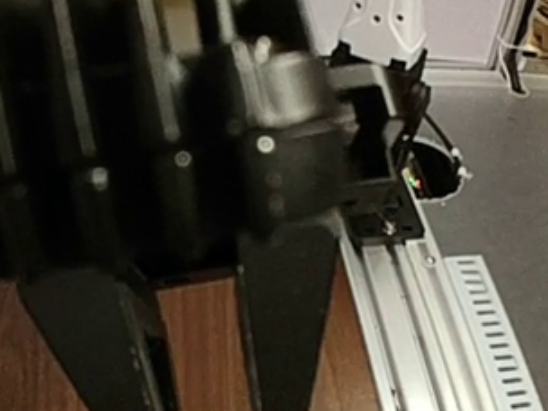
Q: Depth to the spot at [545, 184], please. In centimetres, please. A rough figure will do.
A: The camera is 61 centimetres from the spot at [545, 184].
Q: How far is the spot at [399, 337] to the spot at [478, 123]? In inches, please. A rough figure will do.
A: My estimate is 13 inches.
